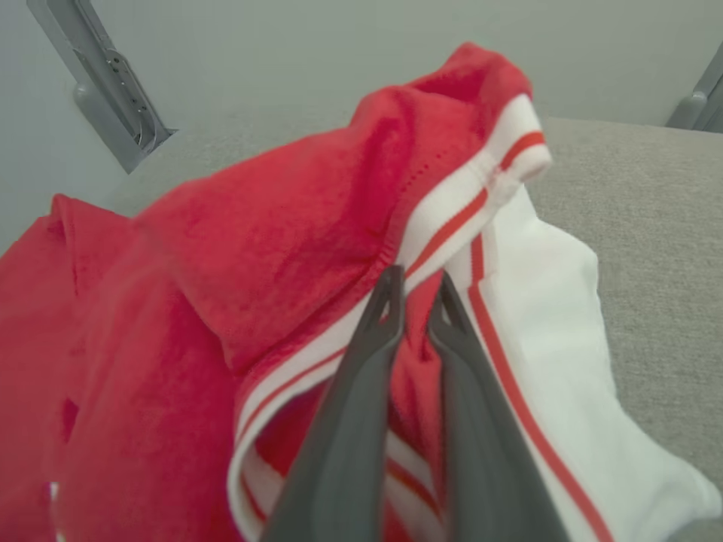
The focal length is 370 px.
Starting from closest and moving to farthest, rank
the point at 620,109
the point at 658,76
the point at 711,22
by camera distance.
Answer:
the point at 711,22
the point at 658,76
the point at 620,109

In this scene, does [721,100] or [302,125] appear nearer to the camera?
[302,125]

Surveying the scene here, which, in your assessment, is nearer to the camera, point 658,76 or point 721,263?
point 721,263

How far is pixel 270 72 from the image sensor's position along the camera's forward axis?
2.051 feet

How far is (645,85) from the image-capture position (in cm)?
50.2

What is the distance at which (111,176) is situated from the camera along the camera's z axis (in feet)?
2.11

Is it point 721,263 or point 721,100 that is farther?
point 721,100

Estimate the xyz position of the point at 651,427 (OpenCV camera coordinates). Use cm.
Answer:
(11.1, 6.1, 12.8)

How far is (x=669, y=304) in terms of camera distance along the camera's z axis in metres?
0.16

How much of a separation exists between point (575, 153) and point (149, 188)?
0.29 meters

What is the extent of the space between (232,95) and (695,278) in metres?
0.73

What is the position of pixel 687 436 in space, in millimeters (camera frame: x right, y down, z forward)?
(124, 64, 125)

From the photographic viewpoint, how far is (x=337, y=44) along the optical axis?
561 millimetres

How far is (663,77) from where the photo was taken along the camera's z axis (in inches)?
19.13

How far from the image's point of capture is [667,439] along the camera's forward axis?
0.12m

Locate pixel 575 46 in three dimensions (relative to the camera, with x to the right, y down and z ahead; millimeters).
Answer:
(311, -329, 485)

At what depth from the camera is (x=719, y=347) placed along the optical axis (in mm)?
141

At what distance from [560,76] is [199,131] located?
524 mm

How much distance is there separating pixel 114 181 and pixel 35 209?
0.14 meters

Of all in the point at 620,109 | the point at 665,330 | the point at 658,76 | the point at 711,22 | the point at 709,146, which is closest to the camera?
the point at 665,330

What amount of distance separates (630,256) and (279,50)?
23.88 inches

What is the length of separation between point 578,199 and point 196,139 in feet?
0.91

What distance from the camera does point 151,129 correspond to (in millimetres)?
729
